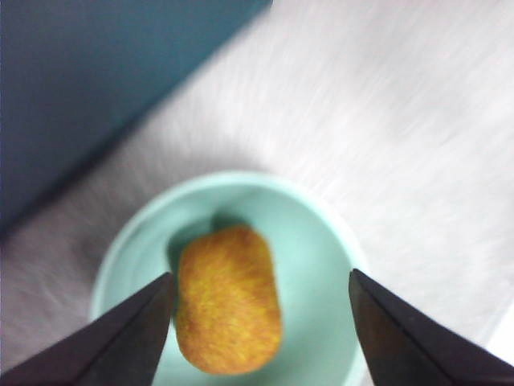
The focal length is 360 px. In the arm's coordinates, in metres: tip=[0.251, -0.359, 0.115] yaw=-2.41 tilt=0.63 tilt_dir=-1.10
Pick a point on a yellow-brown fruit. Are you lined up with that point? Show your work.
Yellow-brown fruit: at (229, 297)
Spot straight below the gripper: (247, 282)
Offset right in the image ≈ -0.008 m
Offset up in the image ≈ -0.006 m
Image right, in the arm's axes = (cos(yaw), sin(yaw)) = (cos(-2.41), sin(-2.41)) = (-0.744, -0.668)
Image up, in the arm's axes = (-sin(yaw), cos(yaw)) = (0.668, -0.744)
Move = offset right × image right + offset up × image up = -0.008 × (-0.744, -0.668) + (-0.006) × (0.668, -0.744) = (0.002, 0.010) m
Goal = tip + move = (0.251, -0.359) + (0.002, 0.010) = (0.253, -0.349) m
Length of the move = √(0.002² + 0.010²) = 0.010 m
Lined up (within 0.02 m)? 0.010 < 0.02, so yes
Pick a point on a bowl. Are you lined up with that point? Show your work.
Bowl: at (318, 241)
Spot straight below the gripper: (247, 282)
Offset right in the image ≈ 0.039 m
Offset up in the image ≈ 0.020 m
Image right, in the arm's axes = (cos(yaw), sin(yaw)) = (cos(-2.41), sin(-2.41)) = (-0.744, -0.668)
Image up, in the arm's axes = (-sin(yaw), cos(yaw)) = (0.668, -0.744)
Move = offset right × image right + offset up × image up = 0.039 × (-0.744, -0.668) + 0.020 × (0.668, -0.744) = (-0.016, -0.041) m
Goal = tip + move = (0.251, -0.359) + (-0.016, -0.041) = (0.235, -0.400) m
Length of the move = √((-0.016)² + (-0.041)²) = 0.044 m
Lined up (within 0.02 m)? 0.044 ≥ 0.02, so no
